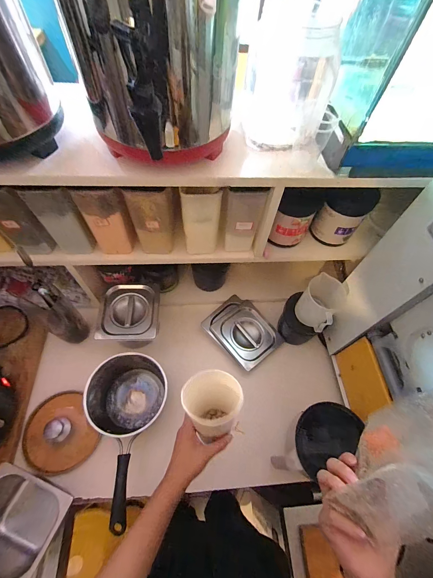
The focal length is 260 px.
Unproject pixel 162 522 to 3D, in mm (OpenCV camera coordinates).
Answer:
(-79, 342, 349)

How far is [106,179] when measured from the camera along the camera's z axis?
46.6cm

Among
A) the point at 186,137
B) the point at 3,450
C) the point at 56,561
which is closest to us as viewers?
the point at 186,137

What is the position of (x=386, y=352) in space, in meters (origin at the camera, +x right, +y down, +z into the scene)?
(0.367, 0.140, 0.540)

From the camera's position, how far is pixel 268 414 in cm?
66.1

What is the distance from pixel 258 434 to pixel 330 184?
589 millimetres

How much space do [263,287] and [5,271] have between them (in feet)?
2.77

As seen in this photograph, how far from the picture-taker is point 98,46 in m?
0.36

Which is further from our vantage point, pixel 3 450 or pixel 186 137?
pixel 3 450

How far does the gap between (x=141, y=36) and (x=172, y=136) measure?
12.1 centimetres

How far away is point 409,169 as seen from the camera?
44.1 centimetres

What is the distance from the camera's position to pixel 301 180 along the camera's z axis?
0.47 m

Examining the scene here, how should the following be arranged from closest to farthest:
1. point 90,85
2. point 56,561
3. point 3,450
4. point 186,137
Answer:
point 90,85, point 186,137, point 56,561, point 3,450

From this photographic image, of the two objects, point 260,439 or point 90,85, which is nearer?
point 90,85

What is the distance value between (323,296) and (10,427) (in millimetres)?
867

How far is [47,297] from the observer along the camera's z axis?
58.9 cm

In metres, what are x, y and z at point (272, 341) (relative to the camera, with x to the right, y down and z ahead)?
(0.170, 0.165, 0.768)

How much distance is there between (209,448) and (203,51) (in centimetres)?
59.1

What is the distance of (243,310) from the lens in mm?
776

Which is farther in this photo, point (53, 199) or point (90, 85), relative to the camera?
point (53, 199)

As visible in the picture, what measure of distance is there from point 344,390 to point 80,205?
0.77 m

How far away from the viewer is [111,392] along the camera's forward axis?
68.0 cm

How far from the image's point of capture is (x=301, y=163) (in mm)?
491
